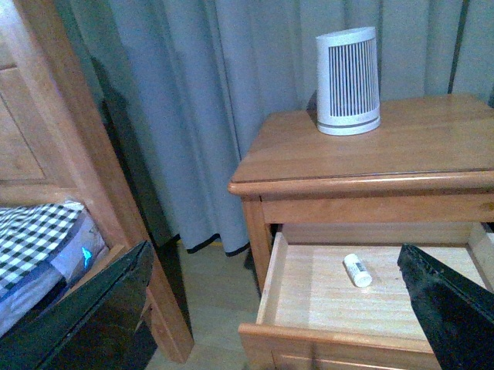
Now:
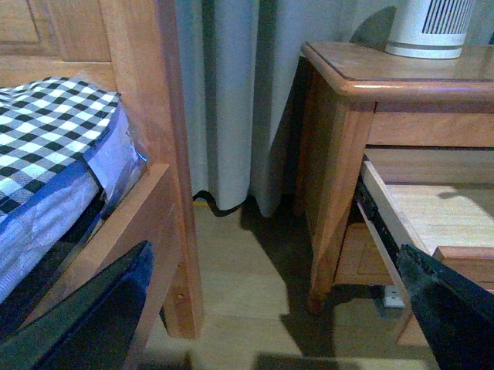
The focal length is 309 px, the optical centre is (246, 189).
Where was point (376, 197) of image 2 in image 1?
hidden
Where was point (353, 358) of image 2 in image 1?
out of view
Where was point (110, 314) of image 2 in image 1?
on the gripper
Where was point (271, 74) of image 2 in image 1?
hidden
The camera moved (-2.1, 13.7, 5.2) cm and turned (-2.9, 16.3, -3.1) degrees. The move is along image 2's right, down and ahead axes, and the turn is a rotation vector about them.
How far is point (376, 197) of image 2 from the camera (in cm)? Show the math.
In image 1: hidden, so can't triangulate
Estimated depth ~ 38.9 cm
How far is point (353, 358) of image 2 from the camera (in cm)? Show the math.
In image 1: out of view, so can't triangulate
Estimated depth ~ 58.0 cm
